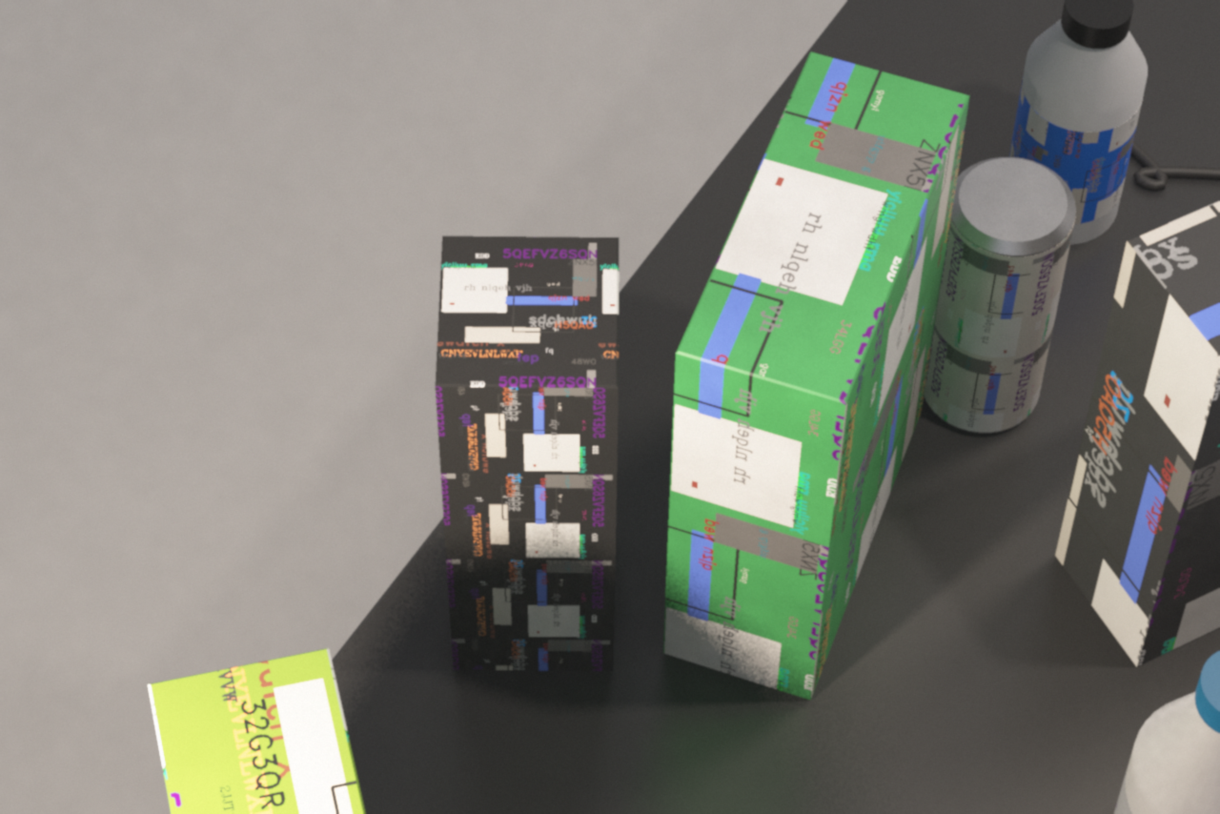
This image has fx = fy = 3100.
need width of the can at <999, 294>
about 0.05 m
Quick one: the bottle at <1084, 107> or the box at <807, 371>, which is farther out from the camera?
the bottle
Let me know the depth of the can at <999, 294>.
about 1.29 m
I want to know how far the box at <807, 371> is from the bottle at <1084, 107>.
about 0.29 m
